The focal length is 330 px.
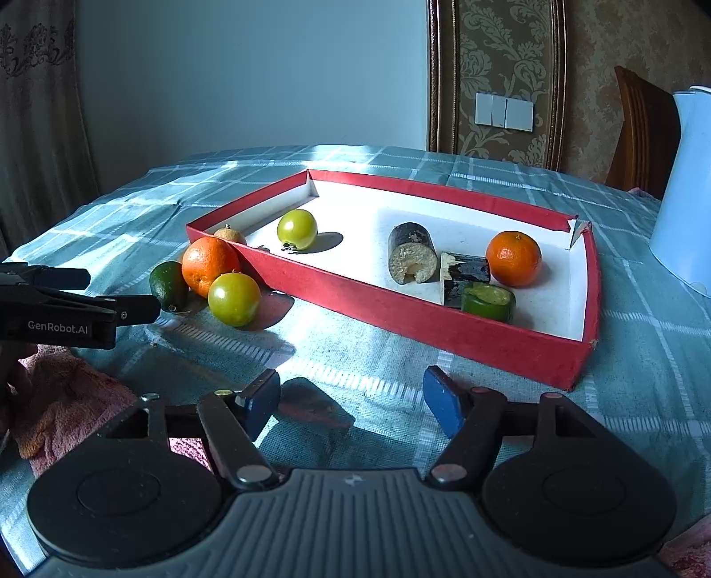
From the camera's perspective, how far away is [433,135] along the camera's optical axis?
2.596ft

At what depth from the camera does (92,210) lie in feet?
1.585

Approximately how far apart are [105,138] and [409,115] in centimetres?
107.5

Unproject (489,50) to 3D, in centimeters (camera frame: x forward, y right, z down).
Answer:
(63.9, 35.7, -64.4)

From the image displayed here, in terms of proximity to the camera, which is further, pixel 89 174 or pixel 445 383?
pixel 89 174

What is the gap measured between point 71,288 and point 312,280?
21.5 centimetres

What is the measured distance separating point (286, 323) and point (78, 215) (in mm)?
599

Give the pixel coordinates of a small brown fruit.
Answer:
(229, 234)

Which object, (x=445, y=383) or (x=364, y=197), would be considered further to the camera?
(x=364, y=197)

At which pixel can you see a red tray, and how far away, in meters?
(400, 311), 0.179 meters

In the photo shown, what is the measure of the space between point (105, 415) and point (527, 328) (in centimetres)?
25.4

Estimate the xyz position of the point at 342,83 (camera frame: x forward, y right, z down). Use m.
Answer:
(0.788, -0.027, -0.592)

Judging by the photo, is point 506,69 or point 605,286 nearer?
point 605,286

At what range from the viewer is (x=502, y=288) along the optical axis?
0.178m

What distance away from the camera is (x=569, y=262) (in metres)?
0.253

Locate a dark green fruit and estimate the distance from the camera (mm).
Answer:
(167, 284), 212 mm

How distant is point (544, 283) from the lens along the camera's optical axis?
232 mm

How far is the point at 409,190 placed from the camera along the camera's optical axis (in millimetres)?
337

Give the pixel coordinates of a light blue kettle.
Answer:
(685,190)

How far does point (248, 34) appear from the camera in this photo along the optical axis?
2.329ft

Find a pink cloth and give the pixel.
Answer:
(66, 391)

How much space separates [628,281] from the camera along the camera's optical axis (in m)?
0.234

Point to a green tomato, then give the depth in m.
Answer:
[296, 229], 0.263 m
